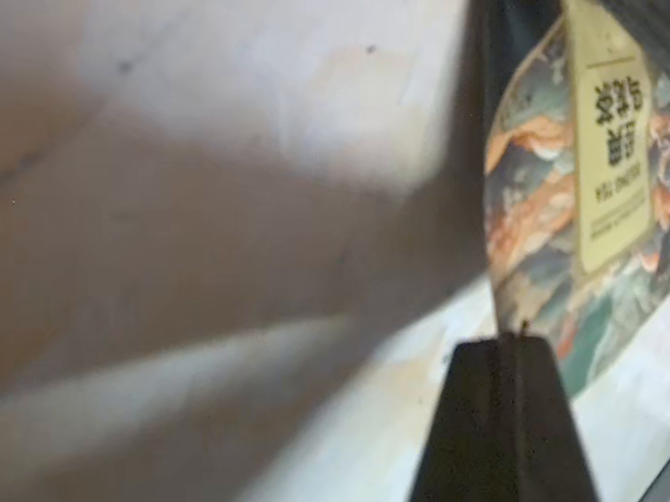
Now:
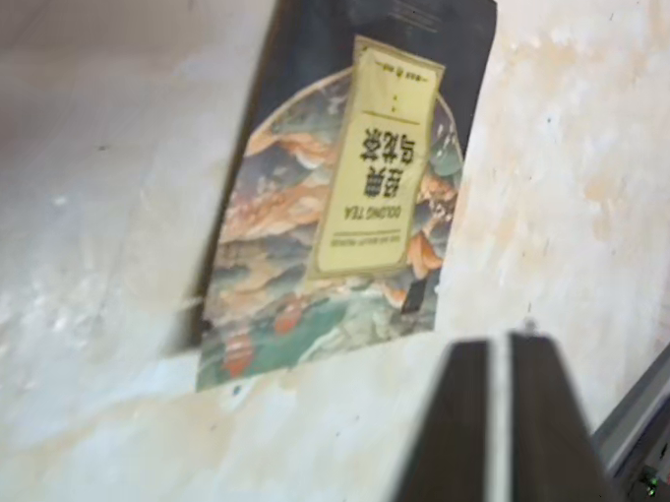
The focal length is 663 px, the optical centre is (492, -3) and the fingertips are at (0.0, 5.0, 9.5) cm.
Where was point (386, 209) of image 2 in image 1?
[629, 171]
